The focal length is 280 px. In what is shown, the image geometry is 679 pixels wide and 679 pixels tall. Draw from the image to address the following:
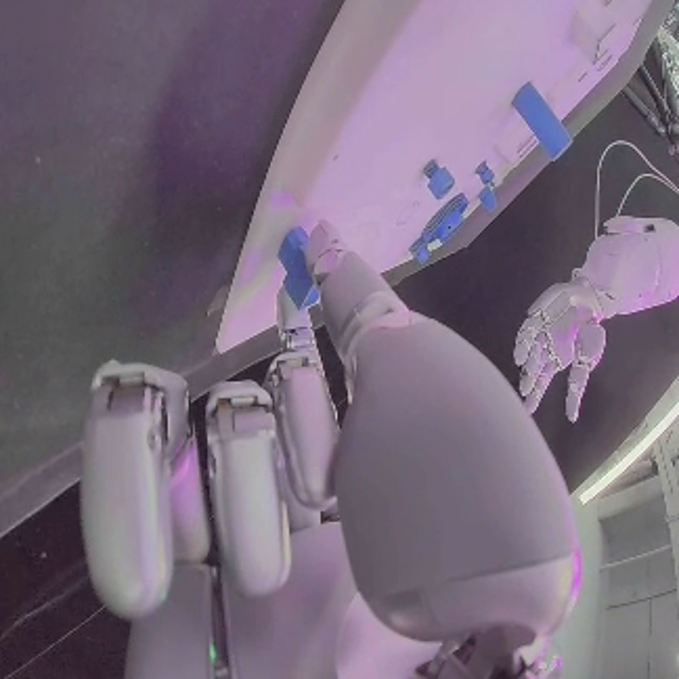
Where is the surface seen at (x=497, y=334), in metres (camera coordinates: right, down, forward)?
(0.594, -0.020, 0.958)

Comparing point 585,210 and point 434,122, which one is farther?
point 585,210

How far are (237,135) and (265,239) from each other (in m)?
0.05

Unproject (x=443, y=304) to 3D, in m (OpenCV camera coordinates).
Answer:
(0.396, -0.109, 1.033)

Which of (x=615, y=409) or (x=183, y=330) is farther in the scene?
(x=615, y=409)

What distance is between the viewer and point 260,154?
8.8cm

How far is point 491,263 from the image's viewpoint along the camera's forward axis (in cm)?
88.8

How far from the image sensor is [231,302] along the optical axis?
0.479ft

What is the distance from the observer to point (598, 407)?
0.88m

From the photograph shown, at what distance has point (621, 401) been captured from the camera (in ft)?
2.71

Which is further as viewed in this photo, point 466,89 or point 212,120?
point 466,89

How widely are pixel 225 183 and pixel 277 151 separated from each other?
2.0cm

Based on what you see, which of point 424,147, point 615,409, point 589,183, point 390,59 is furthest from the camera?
point 615,409

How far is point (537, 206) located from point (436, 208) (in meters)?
0.71

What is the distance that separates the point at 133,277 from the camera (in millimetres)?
86

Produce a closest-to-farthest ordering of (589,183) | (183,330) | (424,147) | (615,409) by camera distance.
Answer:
(424,147), (183,330), (589,183), (615,409)

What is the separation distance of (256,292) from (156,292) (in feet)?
0.20

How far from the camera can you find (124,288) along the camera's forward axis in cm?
8.6

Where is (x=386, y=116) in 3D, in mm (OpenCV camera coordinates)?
(14, -58, 80)

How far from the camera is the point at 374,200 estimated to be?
0.13m

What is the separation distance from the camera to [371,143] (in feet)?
0.29

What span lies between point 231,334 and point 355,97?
0.14 m
